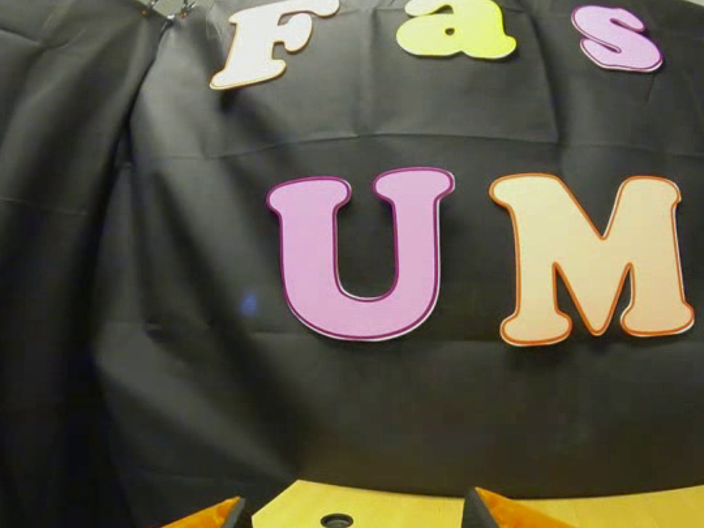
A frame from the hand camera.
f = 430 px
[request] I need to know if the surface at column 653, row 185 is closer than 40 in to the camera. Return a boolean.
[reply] True
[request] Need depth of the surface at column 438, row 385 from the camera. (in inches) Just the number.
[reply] 24.3
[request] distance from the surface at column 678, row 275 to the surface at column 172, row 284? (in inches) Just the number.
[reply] 35.7
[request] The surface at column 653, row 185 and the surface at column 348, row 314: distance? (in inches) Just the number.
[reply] 23.2
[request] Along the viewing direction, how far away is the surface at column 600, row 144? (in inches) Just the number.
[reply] 24.6
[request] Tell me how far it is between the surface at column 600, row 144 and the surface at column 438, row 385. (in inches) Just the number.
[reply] 22.0
